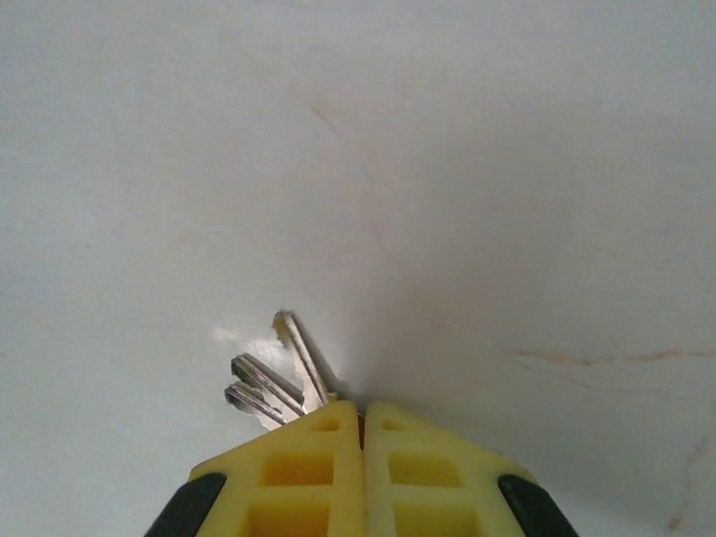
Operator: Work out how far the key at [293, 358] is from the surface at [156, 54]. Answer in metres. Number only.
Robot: 0.075
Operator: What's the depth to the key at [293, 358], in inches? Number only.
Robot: 3.9
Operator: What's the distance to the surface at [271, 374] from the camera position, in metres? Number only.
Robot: 0.103
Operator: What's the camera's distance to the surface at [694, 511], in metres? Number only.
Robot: 0.083
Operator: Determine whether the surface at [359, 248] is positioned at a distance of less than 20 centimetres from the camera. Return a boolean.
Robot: True
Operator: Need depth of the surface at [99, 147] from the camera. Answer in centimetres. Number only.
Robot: 10.5
